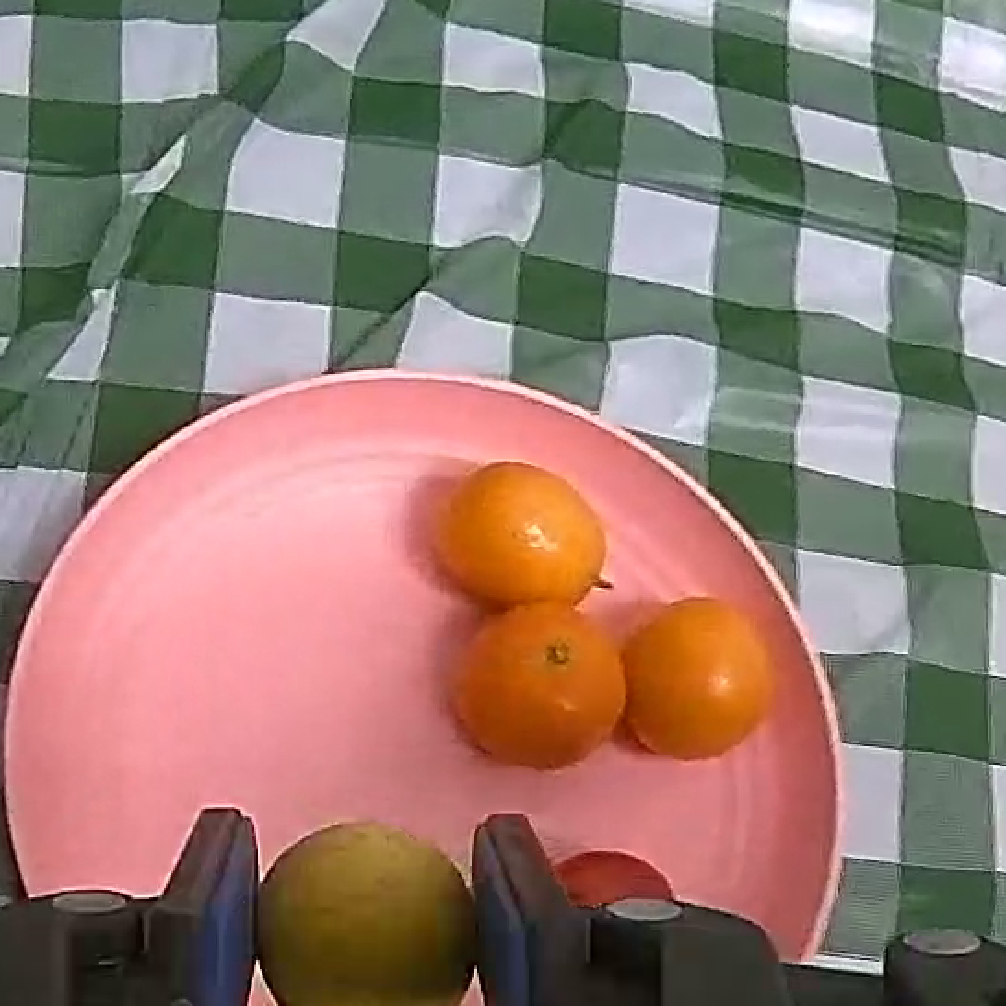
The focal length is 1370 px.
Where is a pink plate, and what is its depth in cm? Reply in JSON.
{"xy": [247, 632], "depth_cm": 32.8}
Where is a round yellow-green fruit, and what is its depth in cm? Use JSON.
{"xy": [362, 914], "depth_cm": 12.4}
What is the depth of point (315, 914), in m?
0.124
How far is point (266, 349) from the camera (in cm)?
37.3
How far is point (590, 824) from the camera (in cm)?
32.2
